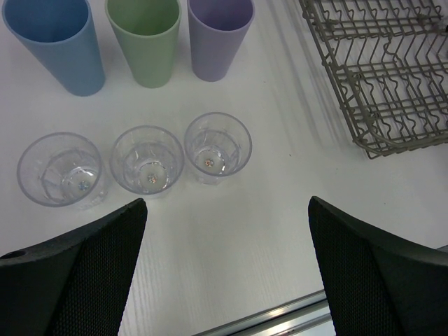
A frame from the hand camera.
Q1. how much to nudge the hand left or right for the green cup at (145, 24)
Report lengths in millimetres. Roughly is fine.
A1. left by 114 millimeters

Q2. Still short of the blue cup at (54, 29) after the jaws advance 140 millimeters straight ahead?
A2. yes

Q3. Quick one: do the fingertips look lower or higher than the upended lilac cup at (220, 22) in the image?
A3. lower

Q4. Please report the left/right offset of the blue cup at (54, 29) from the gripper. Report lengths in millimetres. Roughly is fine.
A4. left by 224 millimeters

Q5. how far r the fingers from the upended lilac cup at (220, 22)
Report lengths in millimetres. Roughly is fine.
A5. roughly 351 millimeters

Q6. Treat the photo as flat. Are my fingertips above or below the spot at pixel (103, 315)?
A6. above

